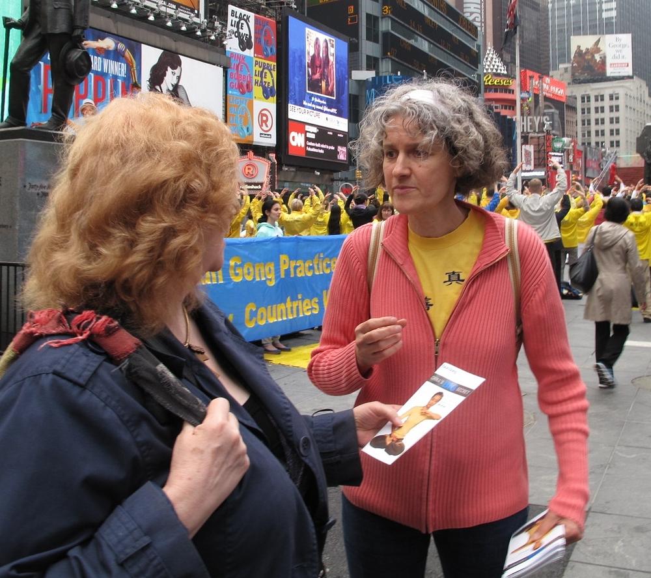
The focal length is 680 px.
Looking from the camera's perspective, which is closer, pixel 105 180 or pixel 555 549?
pixel 105 180

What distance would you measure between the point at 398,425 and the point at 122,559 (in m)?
0.90

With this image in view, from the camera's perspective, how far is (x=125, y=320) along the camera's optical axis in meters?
1.25

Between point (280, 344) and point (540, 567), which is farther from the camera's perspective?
point (280, 344)

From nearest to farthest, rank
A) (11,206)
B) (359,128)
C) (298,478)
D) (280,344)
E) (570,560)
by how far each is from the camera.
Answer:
(298,478) → (359,128) → (570,560) → (11,206) → (280,344)

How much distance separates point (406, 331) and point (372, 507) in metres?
0.53

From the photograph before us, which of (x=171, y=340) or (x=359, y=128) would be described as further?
(x=359, y=128)

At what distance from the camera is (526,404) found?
6336 mm

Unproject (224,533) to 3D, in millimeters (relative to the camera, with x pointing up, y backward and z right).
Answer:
(-435, -1212, -179)

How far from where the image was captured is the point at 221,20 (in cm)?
3797

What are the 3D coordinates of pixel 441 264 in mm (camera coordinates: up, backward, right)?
(73, -2072, 352)

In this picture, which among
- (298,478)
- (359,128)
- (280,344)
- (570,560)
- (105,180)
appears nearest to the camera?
(105,180)

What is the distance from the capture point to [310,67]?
45.6 metres

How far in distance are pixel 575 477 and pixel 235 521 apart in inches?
41.7

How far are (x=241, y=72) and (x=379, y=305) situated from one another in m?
39.7

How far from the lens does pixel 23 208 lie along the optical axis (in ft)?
19.6

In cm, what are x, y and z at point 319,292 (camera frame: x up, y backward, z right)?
(-6, -972, -9)

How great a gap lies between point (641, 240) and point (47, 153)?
10.9m

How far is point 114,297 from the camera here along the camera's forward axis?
1257mm

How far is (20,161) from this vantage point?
591 centimetres

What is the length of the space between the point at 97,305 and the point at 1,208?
5437mm

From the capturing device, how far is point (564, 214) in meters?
13.5

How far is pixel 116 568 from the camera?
1051 millimetres
